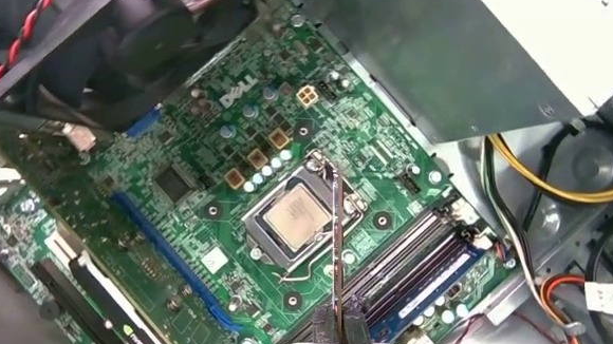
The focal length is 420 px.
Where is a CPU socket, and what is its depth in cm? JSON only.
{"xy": [289, 223], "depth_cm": 25.7}
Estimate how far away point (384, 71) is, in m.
0.250
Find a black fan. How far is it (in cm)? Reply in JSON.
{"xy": [136, 27], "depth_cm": 15.0}
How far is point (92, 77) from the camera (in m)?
0.165
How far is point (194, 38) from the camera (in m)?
0.203
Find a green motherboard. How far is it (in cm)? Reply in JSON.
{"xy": [200, 209], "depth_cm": 26.3}
